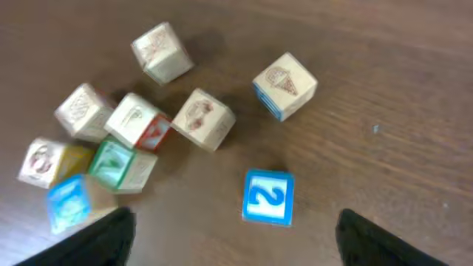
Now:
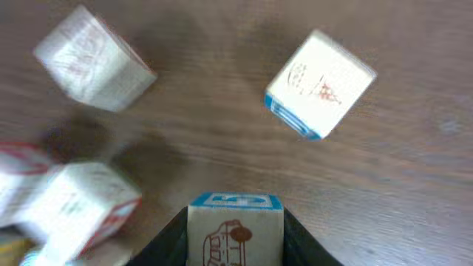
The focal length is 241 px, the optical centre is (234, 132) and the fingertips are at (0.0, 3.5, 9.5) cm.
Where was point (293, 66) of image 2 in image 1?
[271, 69]
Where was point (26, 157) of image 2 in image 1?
[108, 99]
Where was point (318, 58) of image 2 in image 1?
[286, 65]
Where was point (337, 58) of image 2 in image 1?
[296, 67]
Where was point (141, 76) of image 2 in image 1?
[183, 62]
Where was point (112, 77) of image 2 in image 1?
[166, 57]
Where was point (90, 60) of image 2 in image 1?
[157, 47]
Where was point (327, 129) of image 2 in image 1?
[287, 109]
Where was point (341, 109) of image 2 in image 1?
[295, 97]
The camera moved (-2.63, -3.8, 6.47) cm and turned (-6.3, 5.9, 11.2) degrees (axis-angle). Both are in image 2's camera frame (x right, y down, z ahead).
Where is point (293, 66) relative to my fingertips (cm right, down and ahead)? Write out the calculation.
Match in image 1: (271, 69)
Lens distortion: small
Without the rotation = (271, 69) rotated by (6.3, -5.9, -11.2) degrees = (231, 37)
Parallax in x = 231 − 293 = -62 px
Pixels from centre = 231 − 234 = -3 px
Depth = (focal length × move right − pixels from centre × move ahead) / parallax = (241 × (-2.63) − (-3) × 6.47) / (-62) = (-633.83 − (-19.41)) / (-62) = -614.42 / (-62) = 9.9 cm
Right of the camera = (x − centre x) × depth / focal length = (293 − 234) × 9.9 / 241 = 2.4 cm
Down from the camera = (y − centre y) × depth / focal length = (66 − 132) × 9.9 / 241 = -2.7 cm
Offset = (right, down, depth) − fingertips = (2.4, -2.7, 9.9) − (0.0, 3.5, 9.5) = (2.4, -6.2, 0.4) cm
Between the fingers? no
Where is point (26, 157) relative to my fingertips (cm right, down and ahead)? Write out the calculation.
Match in image 1: (108, 99)
Lens distortion: small
Without the rotation = (108, 99) rotated by (6.3, -5.9, -11.2) degrees = (65, 99)
Parallax in y = 99 − 157 = -58 px
Pixels from centre = 99 − 132 = -33 px
Depth = (focal length × move down − pixels from centre × move ahead) / parallax = (241 × (-3.8) − (-33) × 6.47) / (-58) = (-915.8 − (-213.51)) / (-58) = -702.29 / (-58) = 12.1 cm
Right of the camera ≈ -10.6 cm
Down from the camera ≈ 1.3 cm
Offset = (right, down, depth) − fingertips = (-10.6, 1.3, 12.1) − (0.0, 3.5, 9.5) = (-10.6, -2.2, 2.6) cm
Between the fingers? no
